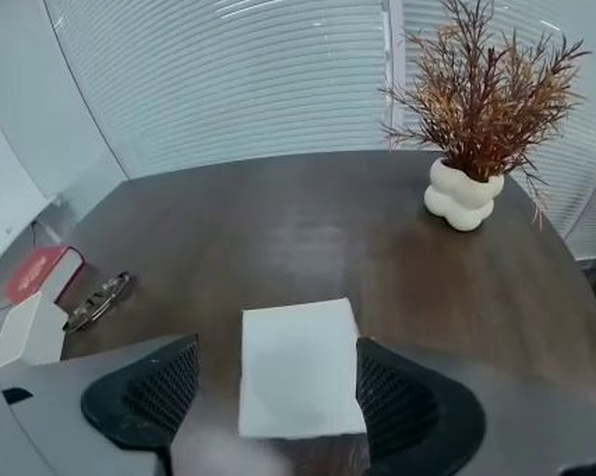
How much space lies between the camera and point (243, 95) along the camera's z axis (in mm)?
529

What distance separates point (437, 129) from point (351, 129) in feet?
1.280

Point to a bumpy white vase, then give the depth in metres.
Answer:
[462,196], 0.248 metres

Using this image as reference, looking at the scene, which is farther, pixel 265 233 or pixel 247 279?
pixel 265 233

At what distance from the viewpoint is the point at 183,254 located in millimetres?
318

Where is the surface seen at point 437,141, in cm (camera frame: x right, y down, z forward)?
(18.8, -12.5, 24.4)

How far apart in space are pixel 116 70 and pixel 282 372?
0.948 m

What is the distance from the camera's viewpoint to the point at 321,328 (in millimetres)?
211

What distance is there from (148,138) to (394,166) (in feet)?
2.713

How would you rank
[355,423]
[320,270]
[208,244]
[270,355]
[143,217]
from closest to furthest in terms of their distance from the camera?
[355,423]
[270,355]
[320,270]
[208,244]
[143,217]

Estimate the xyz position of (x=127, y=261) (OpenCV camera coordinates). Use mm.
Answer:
(-318, 47, 323)

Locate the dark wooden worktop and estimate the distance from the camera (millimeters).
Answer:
(284, 225), 335 millimeters

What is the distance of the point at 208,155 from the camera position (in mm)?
678

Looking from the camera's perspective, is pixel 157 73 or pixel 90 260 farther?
pixel 157 73

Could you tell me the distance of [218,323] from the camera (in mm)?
227

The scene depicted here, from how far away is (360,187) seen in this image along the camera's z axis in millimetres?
383

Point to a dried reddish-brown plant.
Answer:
(480, 101)

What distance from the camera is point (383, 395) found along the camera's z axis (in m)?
0.067

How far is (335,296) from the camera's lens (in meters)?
0.237

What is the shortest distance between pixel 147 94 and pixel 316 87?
1.824 feet
